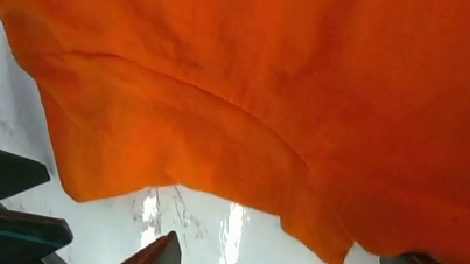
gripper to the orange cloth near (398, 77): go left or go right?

Right.

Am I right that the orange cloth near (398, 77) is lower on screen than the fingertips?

No.

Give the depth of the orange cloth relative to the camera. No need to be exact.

~13 cm.

